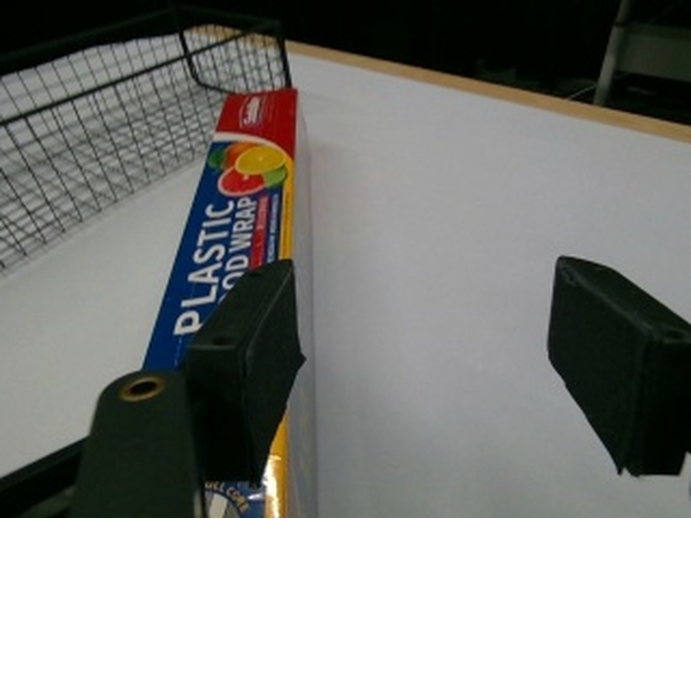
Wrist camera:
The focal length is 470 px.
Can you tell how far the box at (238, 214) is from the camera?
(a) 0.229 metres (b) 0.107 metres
(a) 0.229 metres
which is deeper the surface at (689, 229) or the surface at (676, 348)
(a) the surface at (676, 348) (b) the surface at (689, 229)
(b) the surface at (689, 229)
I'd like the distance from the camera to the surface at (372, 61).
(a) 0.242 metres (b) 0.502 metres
(b) 0.502 metres
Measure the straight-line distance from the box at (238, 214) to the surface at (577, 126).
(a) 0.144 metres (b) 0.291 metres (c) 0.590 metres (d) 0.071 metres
(b) 0.291 metres
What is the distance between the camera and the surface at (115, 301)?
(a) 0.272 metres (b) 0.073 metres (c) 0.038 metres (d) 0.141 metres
(a) 0.272 metres
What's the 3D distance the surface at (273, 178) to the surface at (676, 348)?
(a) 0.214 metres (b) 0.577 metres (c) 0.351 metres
(a) 0.214 metres
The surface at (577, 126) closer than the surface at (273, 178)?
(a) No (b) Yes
(a) No
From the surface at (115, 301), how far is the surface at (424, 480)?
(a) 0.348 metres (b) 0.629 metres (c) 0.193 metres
(c) 0.193 metres
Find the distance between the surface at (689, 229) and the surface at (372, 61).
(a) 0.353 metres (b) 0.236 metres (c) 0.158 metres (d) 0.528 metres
(a) 0.353 metres
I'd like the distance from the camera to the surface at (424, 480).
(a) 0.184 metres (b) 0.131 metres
(a) 0.184 metres
